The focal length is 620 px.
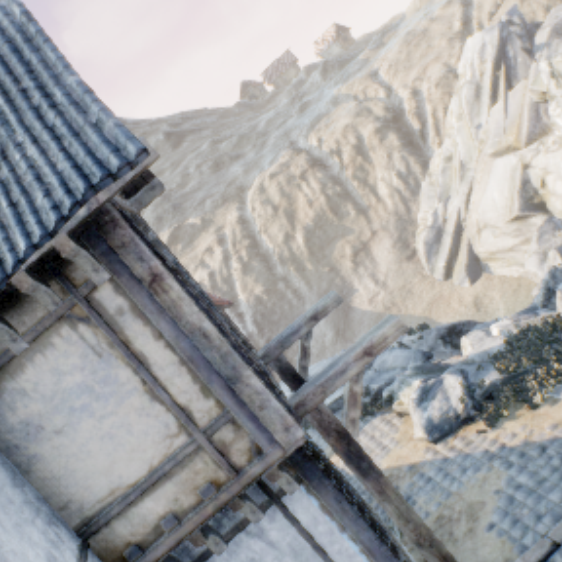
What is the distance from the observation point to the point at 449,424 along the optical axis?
488 inches

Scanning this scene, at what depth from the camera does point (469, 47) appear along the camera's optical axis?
1758 inches

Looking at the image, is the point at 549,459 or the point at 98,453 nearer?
the point at 98,453

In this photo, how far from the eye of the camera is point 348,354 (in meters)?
6.89

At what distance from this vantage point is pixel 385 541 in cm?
759

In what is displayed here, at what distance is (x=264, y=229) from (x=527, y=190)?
88.6ft

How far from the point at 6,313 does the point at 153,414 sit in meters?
1.68

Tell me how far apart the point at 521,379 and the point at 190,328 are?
7929 millimetres

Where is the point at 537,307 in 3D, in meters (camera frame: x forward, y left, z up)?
(14.22, -5.43, -0.58)

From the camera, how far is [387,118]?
59.0m

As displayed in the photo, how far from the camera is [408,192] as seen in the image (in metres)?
50.3

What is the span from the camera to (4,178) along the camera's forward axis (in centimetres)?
591

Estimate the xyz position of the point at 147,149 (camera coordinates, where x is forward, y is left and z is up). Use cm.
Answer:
(525, 116, 112)

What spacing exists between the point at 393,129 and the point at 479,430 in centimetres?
4807

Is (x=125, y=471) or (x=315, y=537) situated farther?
(x=315, y=537)

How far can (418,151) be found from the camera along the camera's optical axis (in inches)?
2108

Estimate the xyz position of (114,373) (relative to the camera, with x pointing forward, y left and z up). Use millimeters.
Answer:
(5799, 1611, -885)

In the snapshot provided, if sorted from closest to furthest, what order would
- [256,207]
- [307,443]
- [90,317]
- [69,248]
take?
[69,248] → [90,317] → [307,443] → [256,207]

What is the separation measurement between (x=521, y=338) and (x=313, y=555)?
7541mm

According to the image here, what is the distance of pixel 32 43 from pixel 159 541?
539 centimetres

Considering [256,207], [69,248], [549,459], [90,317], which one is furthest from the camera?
[256,207]

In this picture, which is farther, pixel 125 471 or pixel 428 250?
pixel 428 250

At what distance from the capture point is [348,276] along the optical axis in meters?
49.3
